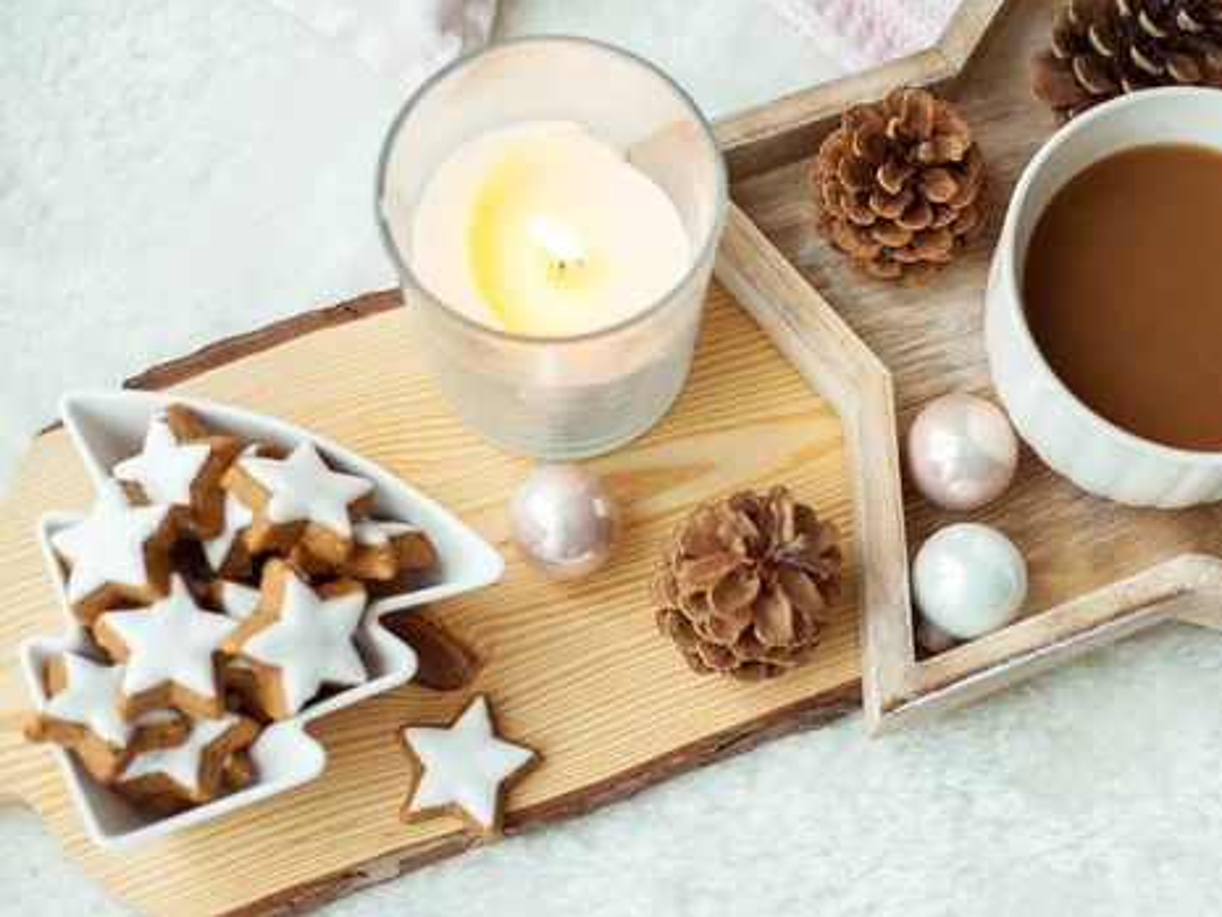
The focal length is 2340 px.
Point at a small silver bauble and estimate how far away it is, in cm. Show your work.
Pixel: (968, 584)
Edge pixels: (921, 639), (1005, 537)
Size in pixels = √((1005 - 921)² + (639 - 537)²) = 132 px
True size ≈ 3.2 cm
Distance from the camera = focal length · true size / size in pixels = 2340 · 3.2 / 132 = 56.7 cm
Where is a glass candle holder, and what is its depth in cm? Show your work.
Pixel: (561, 332)
Edge pixels: (545, 38), (571, 458)
Size in pixels = √((571 - 545)² + (458 - 38)²) = 421 px
True size ≈ 10.3 cm
Distance from the camera = focal length · true size / size in pixels = 2340 · 10.3 / 421 = 57.2 cm
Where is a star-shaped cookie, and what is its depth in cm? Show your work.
Pixel: (98, 715)
Edge pixels: (45, 687), (166, 747)
Size in pixels = √((166 - 45)² + (747 - 687)²) = 135 px
True size ≈ 3.1 cm
Distance from the camera = focal length · true size / size in pixels = 2340 · 3.1 / 135 = 53.7 cm
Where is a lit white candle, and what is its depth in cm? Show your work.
Pixel: (547, 232)
Edge pixels: (416, 216), (689, 250)
Size in pixels = √((689 - 416)² + (250 - 216)²) = 275 px
True size ≈ 6.8 cm
Distance from the camera = focal length · true size / size in pixels = 2340 · 6.8 / 275 = 57.9 cm
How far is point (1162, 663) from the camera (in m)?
0.640
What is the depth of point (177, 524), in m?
0.540
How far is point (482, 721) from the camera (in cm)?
58.0
